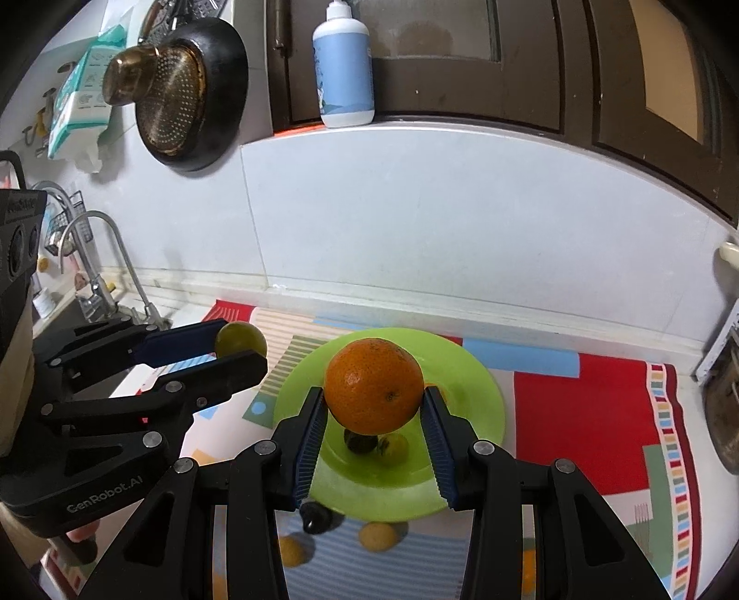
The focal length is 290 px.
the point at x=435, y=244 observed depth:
0.289 m
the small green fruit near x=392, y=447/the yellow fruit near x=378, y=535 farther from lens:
the small green fruit
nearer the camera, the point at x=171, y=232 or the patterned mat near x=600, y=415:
the patterned mat near x=600, y=415
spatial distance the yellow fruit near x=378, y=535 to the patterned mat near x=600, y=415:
0.265 m
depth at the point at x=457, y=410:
0.259 m
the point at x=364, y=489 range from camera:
0.198 m
